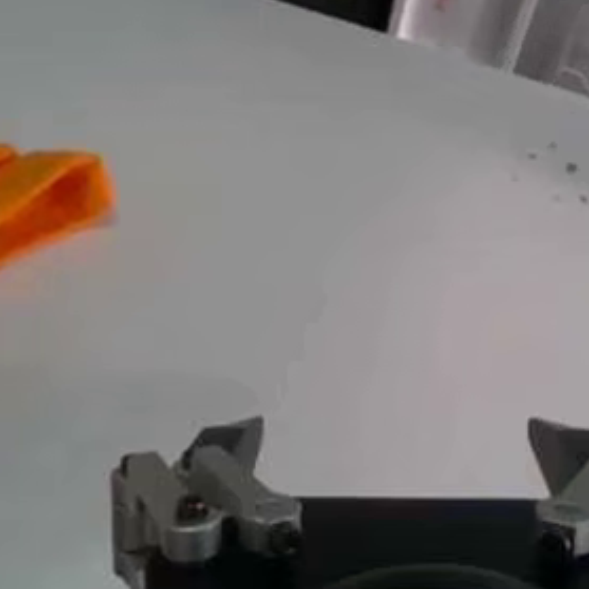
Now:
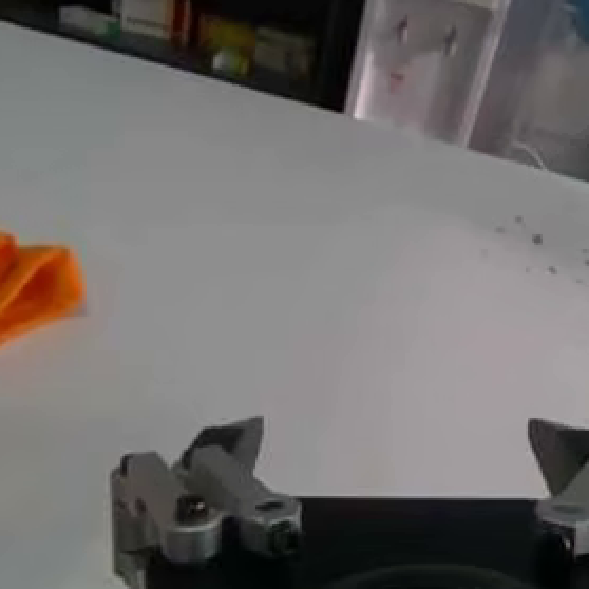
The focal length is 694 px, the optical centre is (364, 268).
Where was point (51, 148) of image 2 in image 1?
[85, 60]
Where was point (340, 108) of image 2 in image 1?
[383, 27]
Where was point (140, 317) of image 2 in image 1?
[167, 230]
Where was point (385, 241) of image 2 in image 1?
[414, 164]
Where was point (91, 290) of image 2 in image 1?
[121, 199]
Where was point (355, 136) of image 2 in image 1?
[395, 57]
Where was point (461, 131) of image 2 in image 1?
[507, 54]
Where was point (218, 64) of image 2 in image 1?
out of view
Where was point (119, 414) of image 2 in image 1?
[143, 322]
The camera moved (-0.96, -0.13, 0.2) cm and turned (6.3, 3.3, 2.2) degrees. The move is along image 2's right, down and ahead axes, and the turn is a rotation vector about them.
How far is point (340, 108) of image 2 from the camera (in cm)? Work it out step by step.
In image 1: (383, 27)
Lens distortion: small
Corrected for the turn = (383, 27) rotated by (-6.3, -3.3, -2.2) degrees = (335, 110)
Parallax in x = 335 - 340 = -5 px, too small to triangulate
Estimated depth ≈ 170.2 cm
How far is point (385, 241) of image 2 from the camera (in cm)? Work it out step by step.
In image 1: (414, 164)
Lens distortion: small
Corrected for the turn = (414, 164) rotated by (-6.3, -3.3, -2.2) degrees = (371, 240)
Parallax in x = 371 - 385 = -14 px
Pixels from centre = 371 - 364 = 7 px
Depth = (focal length × move right - pixels from centre × move ahead) / parallax = (694 × (-0.96) - 7 × 0.2) / (-14) = (-666.24 - 1.4) / (-14) = -667.64 / (-14) = 47.7 cm
